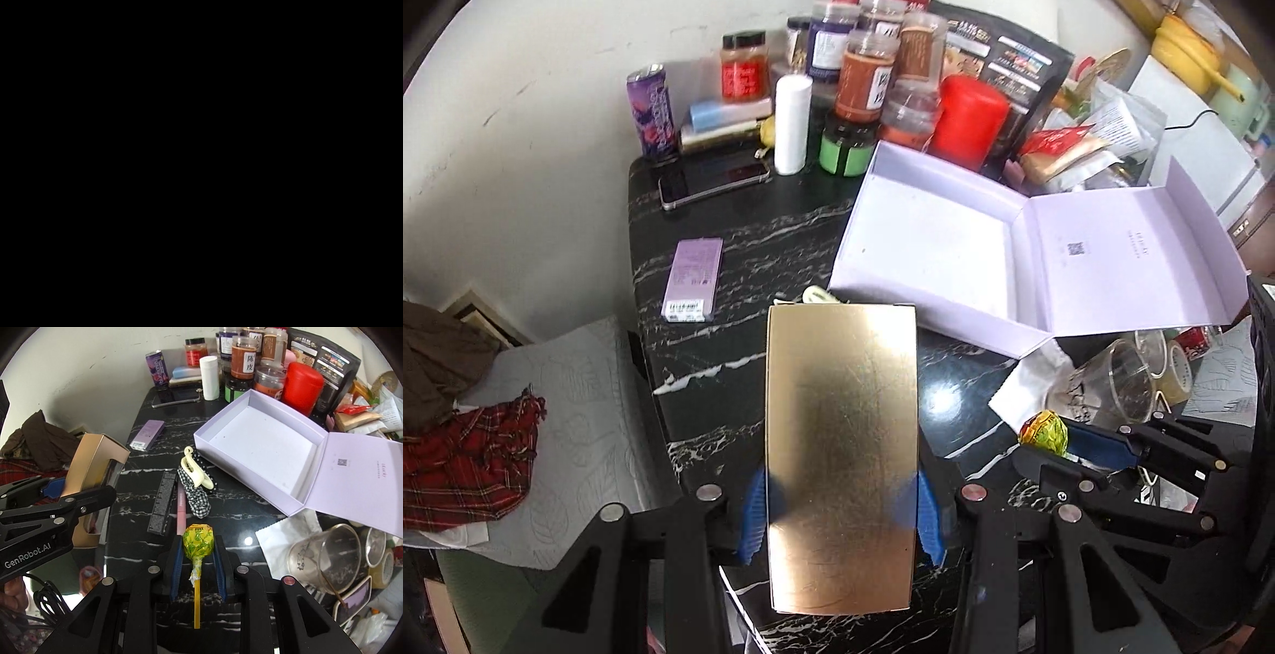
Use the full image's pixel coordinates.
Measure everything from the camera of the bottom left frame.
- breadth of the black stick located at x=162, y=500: 3 centimetres.
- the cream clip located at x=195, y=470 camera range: 25 centimetres.
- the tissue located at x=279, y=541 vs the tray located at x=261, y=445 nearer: The tissue.
